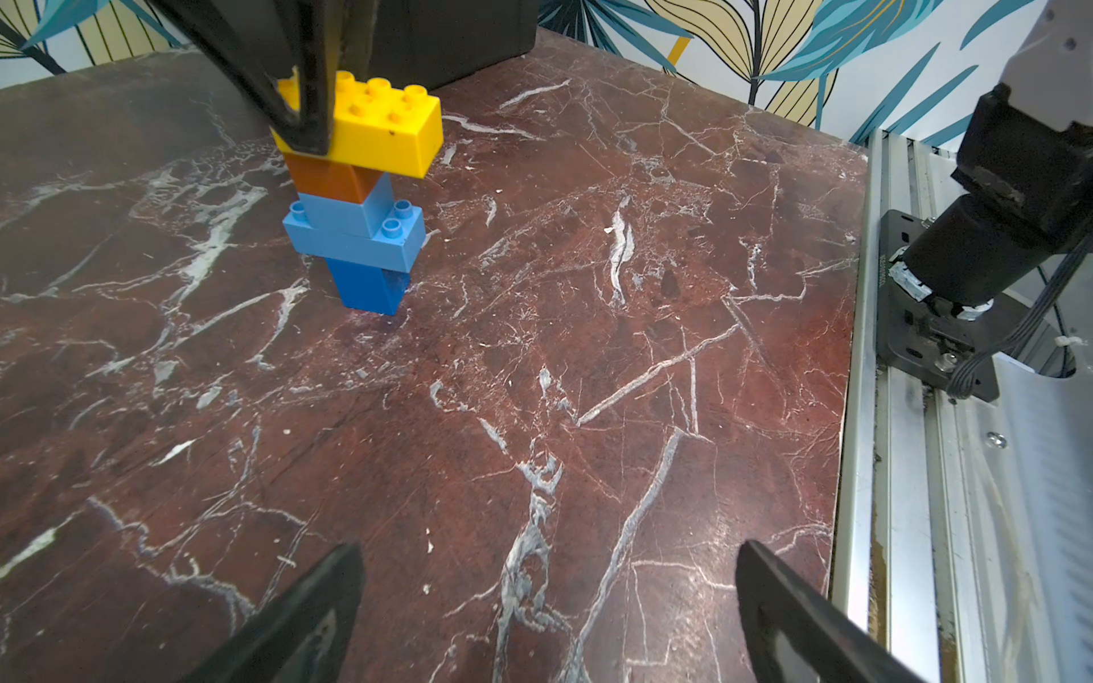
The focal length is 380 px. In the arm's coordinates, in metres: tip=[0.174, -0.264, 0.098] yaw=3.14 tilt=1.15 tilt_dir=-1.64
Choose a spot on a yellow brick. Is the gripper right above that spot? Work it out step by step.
Yellow brick: pixel (389, 134)
Where the gripper would land: (518, 602)
Gap right in the picture ~ -0.066 m
Gap up in the picture ~ 0.138 m
Picture right, in the arm's axes = (cos(yaw), sin(yaw)) = (cos(3.14), sin(3.14)) = (-1.000, 0.002)
Picture up, in the arm's axes = (-sin(yaw), cos(yaw)) = (-0.002, -1.000)
Move = gap right * picture right + gap up * picture up = -0.066 * (-1.000, 0.002) + 0.138 * (-0.002, -1.000) = (0.066, -0.138) m
Target = tip + move = (0.174, -0.264) + (0.066, -0.138) = (0.240, -0.402) m
Length of the move = sqrt(0.066**2 + (-0.138)**2) = 0.153 m
Lined up (within 0.02 m)? 0.153 >= 0.02, so no
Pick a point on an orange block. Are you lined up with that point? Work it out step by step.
Orange block: pixel (324, 179)
Where the gripper would land: (518, 602)
Gap right in the picture ~ -0.101 m
Gap up in the picture ~ 0.144 m
Picture right, in the arm's axes = (cos(yaw), sin(yaw)) = (cos(3.14), sin(3.14)) = (-1.000, 0.002)
Picture up, in the arm's axes = (-sin(yaw), cos(yaw)) = (-0.002, -1.000)
Move = gap right * picture right + gap up * picture up = -0.101 * (-1.000, 0.002) + 0.144 * (-0.002, -1.000) = (0.101, -0.144) m
Target = tip + move = (0.174, -0.264) + (0.101, -0.144) = (0.275, -0.408) m
Length of the move = sqrt(0.101**2 + (-0.144)**2) = 0.176 m
Lined up (within 0.02 m)? 0.176 >= 0.02, so no
